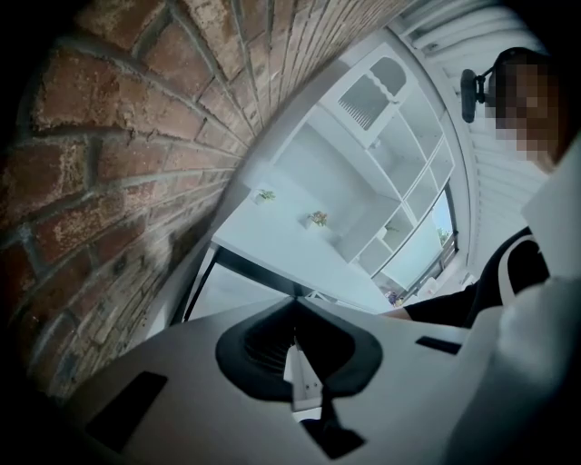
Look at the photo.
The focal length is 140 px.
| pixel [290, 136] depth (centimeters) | 49 |
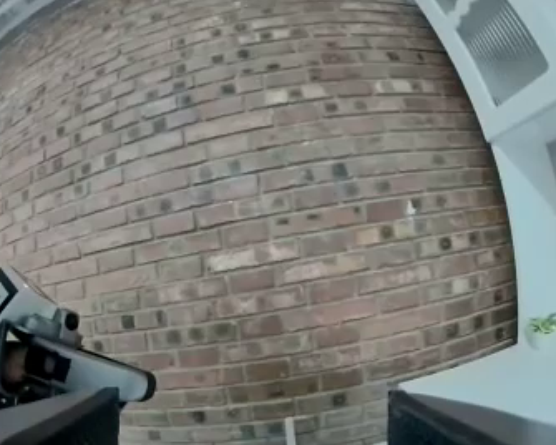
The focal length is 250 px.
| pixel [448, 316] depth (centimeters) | 60 |
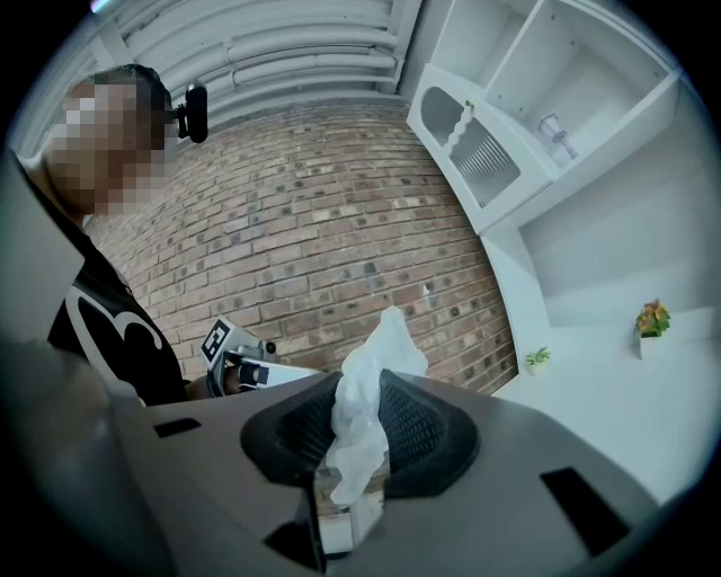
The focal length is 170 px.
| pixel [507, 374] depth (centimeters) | 55 |
